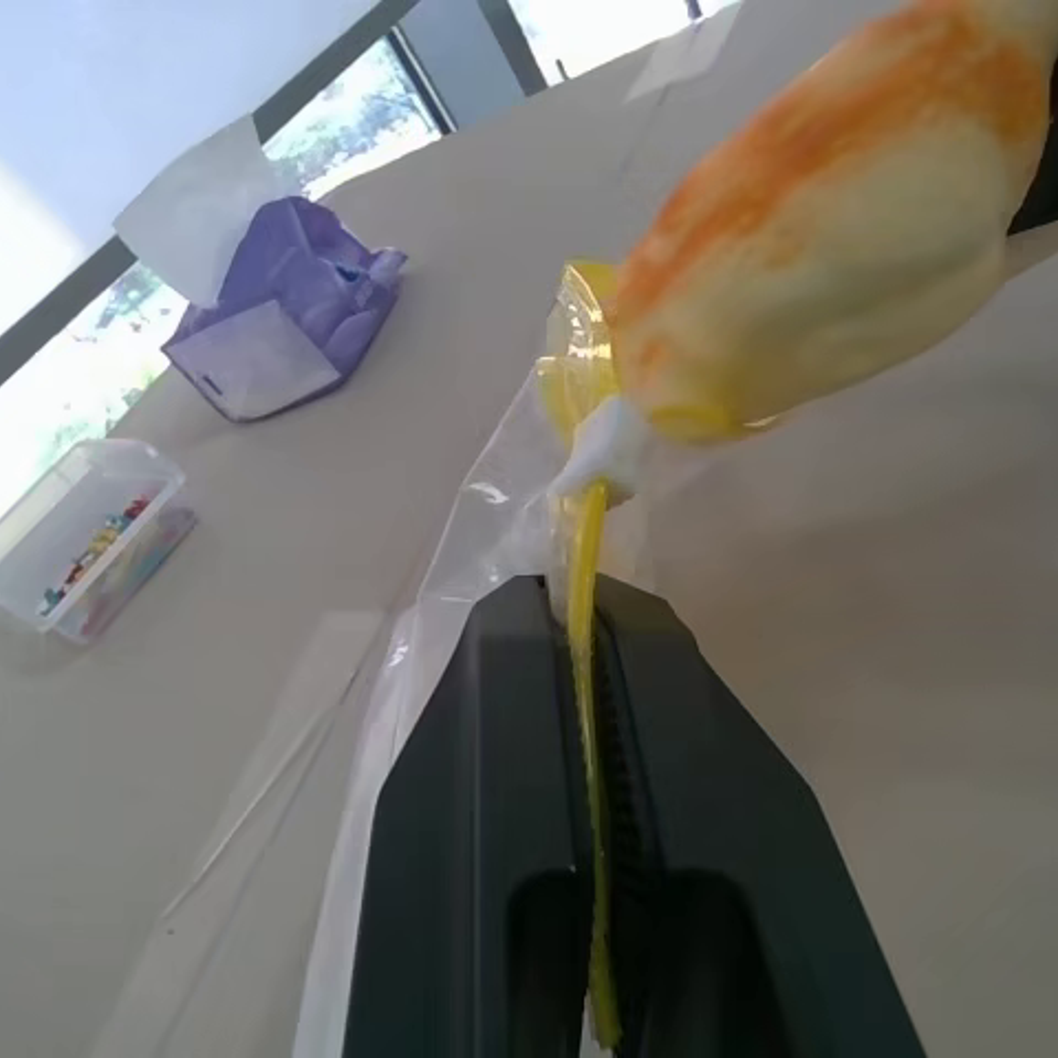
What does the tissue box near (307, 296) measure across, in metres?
0.081 metres.
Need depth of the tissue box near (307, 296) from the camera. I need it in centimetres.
44.0 centimetres.
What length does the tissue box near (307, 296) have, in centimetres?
12.4 centimetres.
